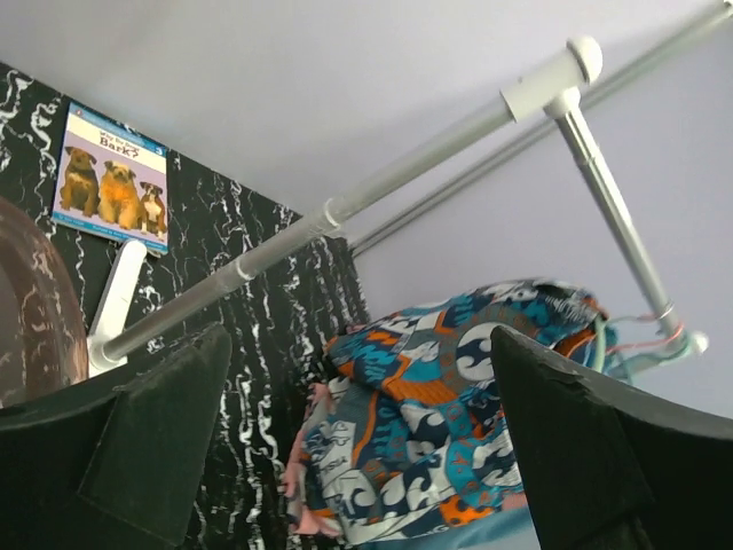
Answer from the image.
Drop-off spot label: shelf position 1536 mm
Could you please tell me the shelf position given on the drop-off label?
1536 mm
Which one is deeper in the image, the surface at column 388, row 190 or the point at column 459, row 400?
point at column 459, row 400
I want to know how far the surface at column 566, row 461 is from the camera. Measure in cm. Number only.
9.6
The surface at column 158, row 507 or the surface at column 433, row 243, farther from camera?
surface at column 433, row 243
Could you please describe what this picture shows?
Two dark gripper fingers frame a view of a black marbled surface with a children's book on it, a metal pipe frame with white fittings, and colourful patterned fabric hanging near a pale wall.
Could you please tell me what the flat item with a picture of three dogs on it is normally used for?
Reading
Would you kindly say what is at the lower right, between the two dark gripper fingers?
It is a bunched-up piece of patterned fabric in blue, orange, white and dark colours.
